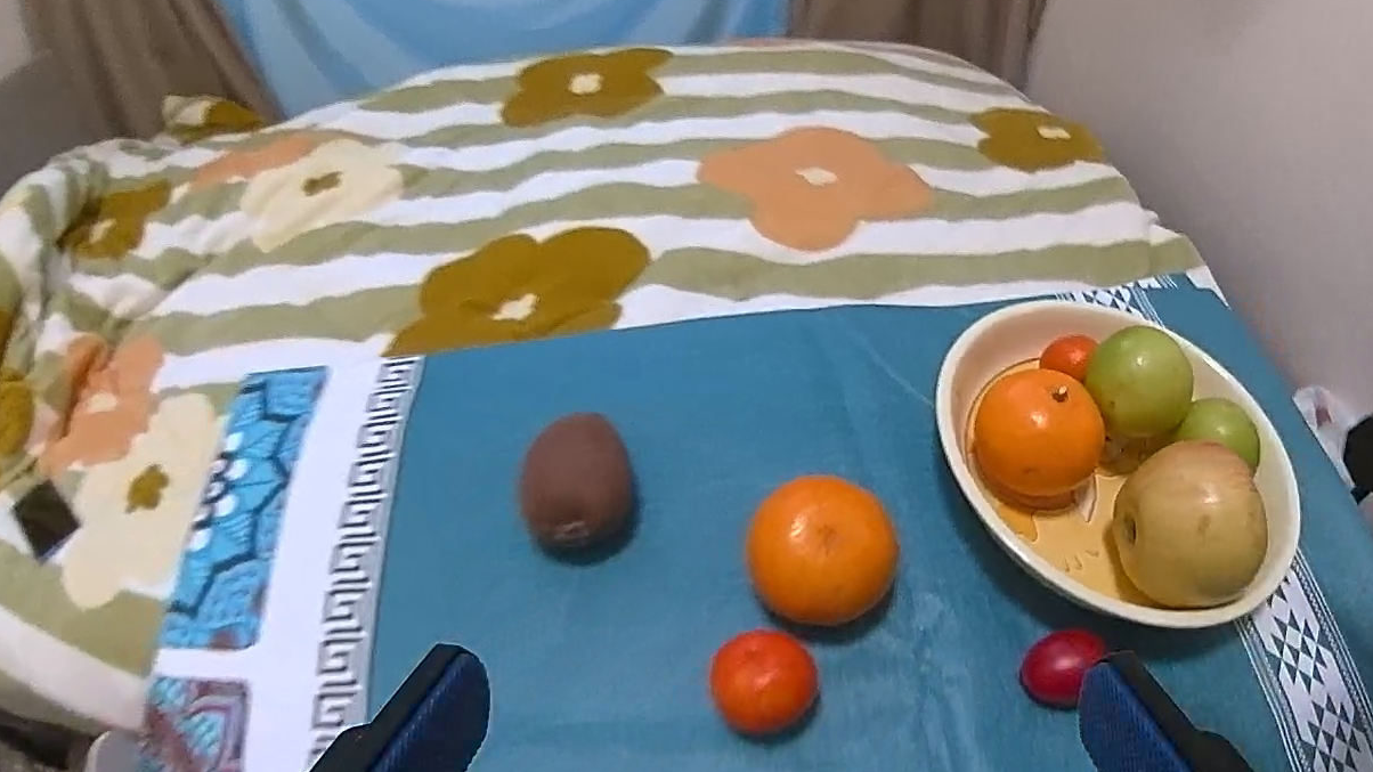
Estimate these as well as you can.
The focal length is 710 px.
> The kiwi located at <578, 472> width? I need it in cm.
roughly 4.8 cm
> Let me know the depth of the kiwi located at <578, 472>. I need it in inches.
roughly 10.8 in
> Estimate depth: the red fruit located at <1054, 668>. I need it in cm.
roughly 24.5 cm
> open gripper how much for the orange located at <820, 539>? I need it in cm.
roughly 5.6 cm
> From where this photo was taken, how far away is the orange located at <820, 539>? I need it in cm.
roughly 25.2 cm
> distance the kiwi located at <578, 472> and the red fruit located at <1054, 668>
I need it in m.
roughly 0.202 m
